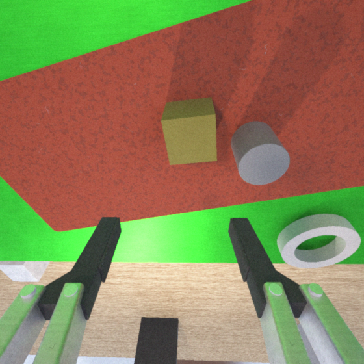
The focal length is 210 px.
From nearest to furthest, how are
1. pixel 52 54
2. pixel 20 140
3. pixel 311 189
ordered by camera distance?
pixel 52 54, pixel 20 140, pixel 311 189

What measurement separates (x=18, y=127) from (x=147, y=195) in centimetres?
17.6

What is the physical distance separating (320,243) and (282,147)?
10.46 inches

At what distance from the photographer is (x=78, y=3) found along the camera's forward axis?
177 mm

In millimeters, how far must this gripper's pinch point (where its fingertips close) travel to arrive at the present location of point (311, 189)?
252

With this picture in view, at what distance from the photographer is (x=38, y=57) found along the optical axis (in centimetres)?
20.3

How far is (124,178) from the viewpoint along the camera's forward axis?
11.48 inches

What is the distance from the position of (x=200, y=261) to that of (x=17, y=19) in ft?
1.379

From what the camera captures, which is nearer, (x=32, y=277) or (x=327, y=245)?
(x=327, y=245)

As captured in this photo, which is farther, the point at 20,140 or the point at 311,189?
the point at 311,189

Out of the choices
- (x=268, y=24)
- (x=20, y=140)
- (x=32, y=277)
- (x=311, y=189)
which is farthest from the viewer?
(x=32, y=277)

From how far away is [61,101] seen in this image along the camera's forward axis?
22.8 centimetres

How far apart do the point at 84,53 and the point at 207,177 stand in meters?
0.191

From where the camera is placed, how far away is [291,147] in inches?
9.95

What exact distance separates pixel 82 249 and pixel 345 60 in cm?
46.8

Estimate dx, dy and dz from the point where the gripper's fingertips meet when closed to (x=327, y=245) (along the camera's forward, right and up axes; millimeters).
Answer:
(250, 258, -87)

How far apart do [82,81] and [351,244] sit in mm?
430

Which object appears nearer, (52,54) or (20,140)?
(52,54)

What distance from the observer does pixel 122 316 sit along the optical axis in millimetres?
2445

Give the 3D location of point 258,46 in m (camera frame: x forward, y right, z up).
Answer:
(0.191, 0.070, 0.122)

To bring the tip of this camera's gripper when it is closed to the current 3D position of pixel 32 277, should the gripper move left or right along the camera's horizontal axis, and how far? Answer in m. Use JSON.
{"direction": "left", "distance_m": 1.002}

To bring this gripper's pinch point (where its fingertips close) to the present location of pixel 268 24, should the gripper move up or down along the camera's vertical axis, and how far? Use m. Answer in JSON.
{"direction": "up", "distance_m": 0.158}

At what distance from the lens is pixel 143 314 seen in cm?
238.7

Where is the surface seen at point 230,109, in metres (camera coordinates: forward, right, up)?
(0.227, 0.052, 0.078)

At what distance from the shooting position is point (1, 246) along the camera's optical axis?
0.409m

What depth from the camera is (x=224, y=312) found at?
2285 mm

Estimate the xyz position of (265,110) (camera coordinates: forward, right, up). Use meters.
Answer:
(0.226, 0.089, 0.077)
